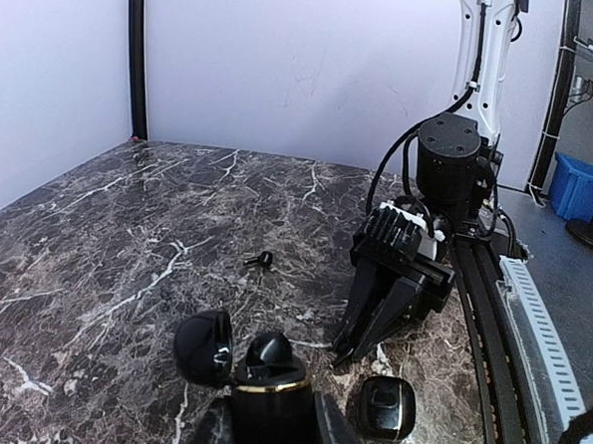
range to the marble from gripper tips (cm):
32.2
